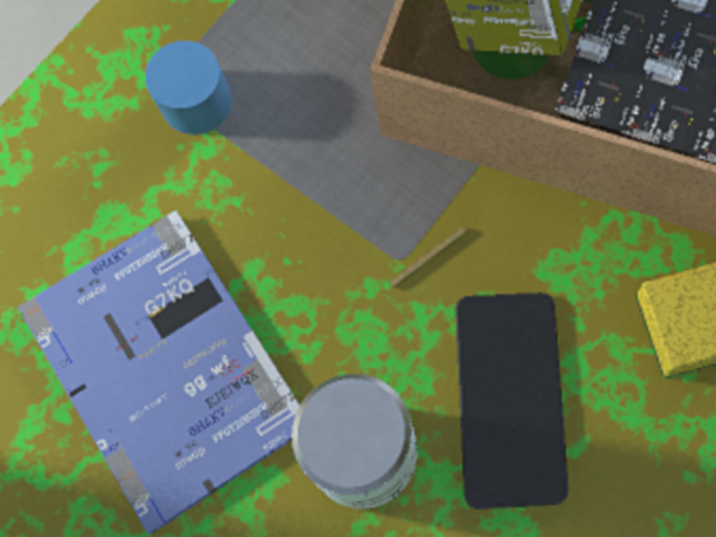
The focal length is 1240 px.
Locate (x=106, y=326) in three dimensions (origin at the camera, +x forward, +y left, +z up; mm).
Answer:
(912, 177, -40)

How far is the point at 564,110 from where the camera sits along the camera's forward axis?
83.1cm

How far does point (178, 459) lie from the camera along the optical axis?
2.896 ft

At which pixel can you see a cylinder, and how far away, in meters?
(189, 87), 0.912 meters

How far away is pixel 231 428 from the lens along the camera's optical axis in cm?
88.5

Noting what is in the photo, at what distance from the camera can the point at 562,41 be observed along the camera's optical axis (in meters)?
0.79

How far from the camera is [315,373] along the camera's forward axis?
0.90 meters

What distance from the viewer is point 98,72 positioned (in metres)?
0.98

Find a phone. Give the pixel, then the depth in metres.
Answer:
(510, 400), 0.877 metres

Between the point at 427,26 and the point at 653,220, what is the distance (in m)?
0.23

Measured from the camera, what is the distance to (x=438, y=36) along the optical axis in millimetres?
962

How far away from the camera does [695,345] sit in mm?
852

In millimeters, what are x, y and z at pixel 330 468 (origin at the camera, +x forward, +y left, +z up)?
(774, 16, -121)
